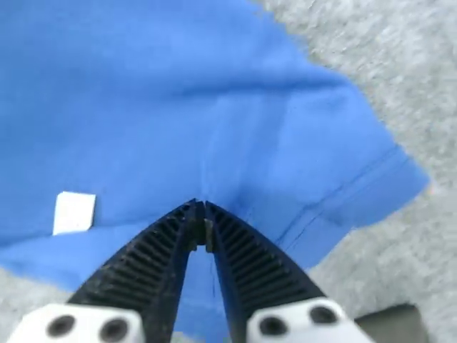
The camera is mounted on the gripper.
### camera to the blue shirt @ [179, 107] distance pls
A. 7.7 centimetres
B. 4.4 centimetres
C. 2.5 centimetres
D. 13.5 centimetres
D. 13.5 centimetres

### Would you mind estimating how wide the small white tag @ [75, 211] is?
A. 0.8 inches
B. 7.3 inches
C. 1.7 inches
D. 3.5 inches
A. 0.8 inches

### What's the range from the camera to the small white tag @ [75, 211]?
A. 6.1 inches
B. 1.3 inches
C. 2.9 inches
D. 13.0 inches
A. 6.1 inches

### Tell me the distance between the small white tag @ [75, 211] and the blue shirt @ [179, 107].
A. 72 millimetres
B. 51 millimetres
A. 72 millimetres

